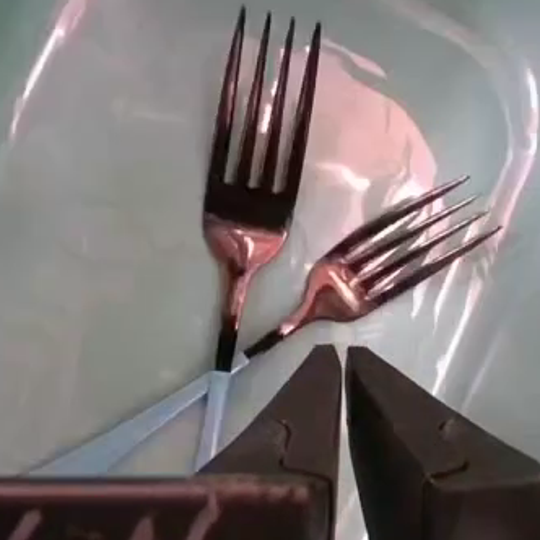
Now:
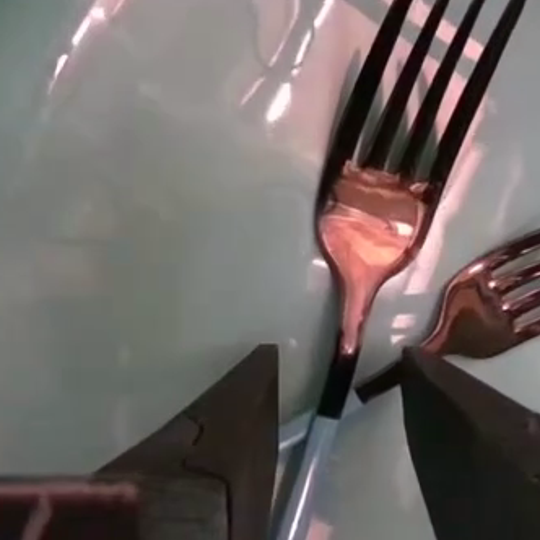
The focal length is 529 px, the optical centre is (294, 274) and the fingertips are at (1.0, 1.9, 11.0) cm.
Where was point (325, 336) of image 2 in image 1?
[216, 312]
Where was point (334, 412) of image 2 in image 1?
[225, 368]
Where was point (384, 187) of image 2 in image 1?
[251, 201]
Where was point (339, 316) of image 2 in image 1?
[225, 298]
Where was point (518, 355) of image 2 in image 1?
[373, 317]
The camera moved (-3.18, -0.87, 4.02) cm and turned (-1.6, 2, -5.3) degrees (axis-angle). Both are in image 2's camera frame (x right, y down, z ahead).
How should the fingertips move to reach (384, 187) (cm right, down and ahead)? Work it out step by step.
In image 1: (251, 201)
Lens distortion: small
Without the rotation = (251, 201) rotated by (1.6, -2, 5.3) degrees = (240, 181)
Shift in x = 240 - 384 = -144 px
Pixels from centre = 240 - 294 = -54 px
Depth = (focal length * move right - pixels from centre * move ahead) / shift = (529 * (-3.18) - (-54) * 4.02) / (-144) = (-1682.22 - (-217.08)) / (-144) = -1465.14 / (-144) = 10.2 cm
Right of the camera = (x - centre x) * depth / focal length = (384 - 294) * 10.2 / 529 = 1.7 cm
Down from the camera = (y - centre y) * depth / focal length = (187 - 274) * 10.2 / 529 = -1.7 cm
From the fingertips = (right, down, depth) - fingertips = (1.7, -1.7, 10.2) - (1.0, 1.9, 11.0) = (0.7, -3.6, -0.8) cm
Between the fingers? no
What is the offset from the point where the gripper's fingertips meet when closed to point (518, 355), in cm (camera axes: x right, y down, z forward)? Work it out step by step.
In image 1: (373, 317)
Lens distortion: small
Without the rotation = (373, 317) rotated by (1.6, -2, 5.3) degrees = (351, 308)
Shift in x = 351 - 518 = -167 px
Pixels from centre = 351 - 294 = 57 px
Depth = (focal length * move right - pixels from centre * move ahead) / shift = (529 * (-3.18) - 57 * 4.02) / (-167) = (-1682.22 - 229.14) / (-167) = -1911.36 / (-167) = 11.4 cm
Right of the camera = (x - centre x) * depth / focal length = (518 - 294) * 11.4 / 529 = 4.8 cm
Down from the camera = (y - centre y) * depth / focal length = (355 - 274) * 11.4 / 529 = 1.7 cm
From the fingertips = (right, down, depth) - fingertips = (4.8, 1.7, 11.4) - (1.0, 1.9, 11.0) = (3.8, -0.2, 0.4) cm
Between the fingers? maybe
